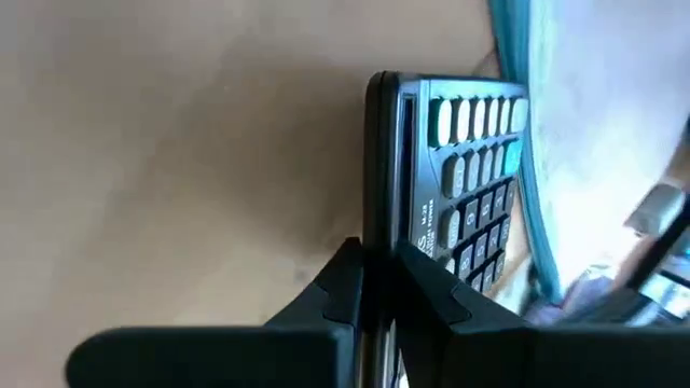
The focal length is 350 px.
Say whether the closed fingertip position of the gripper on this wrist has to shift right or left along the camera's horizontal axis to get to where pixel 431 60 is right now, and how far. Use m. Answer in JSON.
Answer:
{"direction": "right", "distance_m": 0.027}

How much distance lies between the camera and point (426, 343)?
0.218ft

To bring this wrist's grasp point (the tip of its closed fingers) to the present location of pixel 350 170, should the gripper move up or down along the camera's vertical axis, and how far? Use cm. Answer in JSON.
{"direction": "up", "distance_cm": 2.9}

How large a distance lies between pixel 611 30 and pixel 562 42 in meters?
0.051

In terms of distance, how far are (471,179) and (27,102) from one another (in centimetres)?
13.7

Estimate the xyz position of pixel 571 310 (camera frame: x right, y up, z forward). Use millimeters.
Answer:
(226, -115, 344)

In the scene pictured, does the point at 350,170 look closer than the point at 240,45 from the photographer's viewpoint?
No

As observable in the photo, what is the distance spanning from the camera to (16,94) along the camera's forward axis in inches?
3.37

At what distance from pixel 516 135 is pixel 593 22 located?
97mm

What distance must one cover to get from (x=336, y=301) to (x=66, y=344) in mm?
110

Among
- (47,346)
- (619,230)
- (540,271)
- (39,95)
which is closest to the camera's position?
(39,95)

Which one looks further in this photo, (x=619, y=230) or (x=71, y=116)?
(x=619, y=230)

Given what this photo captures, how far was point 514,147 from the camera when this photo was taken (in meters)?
0.162

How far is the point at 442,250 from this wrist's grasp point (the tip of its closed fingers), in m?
0.030

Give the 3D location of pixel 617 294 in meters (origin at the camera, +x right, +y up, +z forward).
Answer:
(0.309, -0.113, 0.392)

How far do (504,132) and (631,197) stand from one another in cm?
30.9

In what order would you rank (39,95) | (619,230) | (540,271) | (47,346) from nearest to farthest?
(39,95), (47,346), (540,271), (619,230)

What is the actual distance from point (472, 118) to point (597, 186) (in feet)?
0.787

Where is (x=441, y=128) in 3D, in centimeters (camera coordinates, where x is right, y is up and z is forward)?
(3.0, 2.0, 10.7)

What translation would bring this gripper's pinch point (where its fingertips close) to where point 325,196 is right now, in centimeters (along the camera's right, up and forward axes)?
(-1.9, 1.8, 4.0)

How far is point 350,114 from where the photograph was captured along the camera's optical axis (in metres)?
0.139

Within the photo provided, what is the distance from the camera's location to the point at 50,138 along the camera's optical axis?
0.092 metres

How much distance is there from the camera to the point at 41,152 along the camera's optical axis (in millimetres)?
93

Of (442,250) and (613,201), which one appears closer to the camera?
(442,250)

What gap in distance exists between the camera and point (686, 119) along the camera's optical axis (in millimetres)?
345

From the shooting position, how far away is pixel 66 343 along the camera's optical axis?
0.117m

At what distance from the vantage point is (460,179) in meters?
0.124
